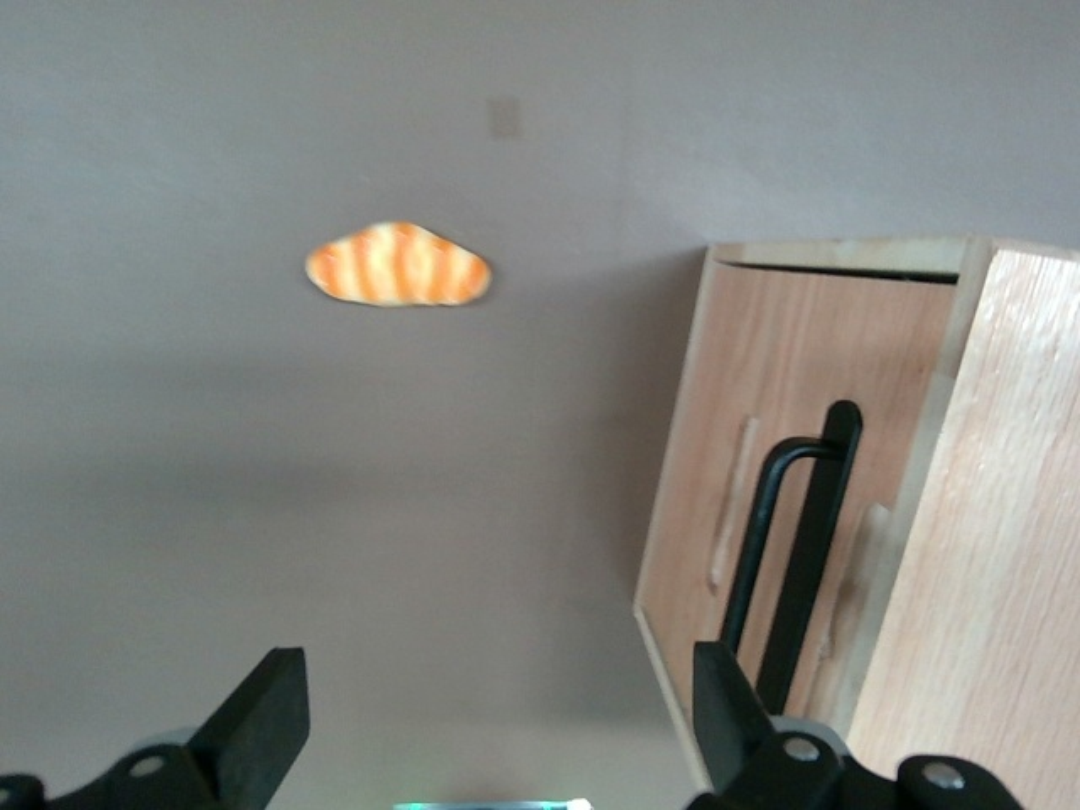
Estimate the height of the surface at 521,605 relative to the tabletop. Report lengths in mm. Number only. 0
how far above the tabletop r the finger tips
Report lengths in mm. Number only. 401
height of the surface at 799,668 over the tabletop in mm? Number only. 277
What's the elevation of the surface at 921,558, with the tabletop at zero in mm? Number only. 330
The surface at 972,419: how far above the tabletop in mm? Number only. 331
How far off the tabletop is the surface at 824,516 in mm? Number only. 267
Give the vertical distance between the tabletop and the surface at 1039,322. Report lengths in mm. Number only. 330
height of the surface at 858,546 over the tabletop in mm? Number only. 294
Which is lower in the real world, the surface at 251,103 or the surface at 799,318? surface at 251,103
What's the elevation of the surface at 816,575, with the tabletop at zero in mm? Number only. 272
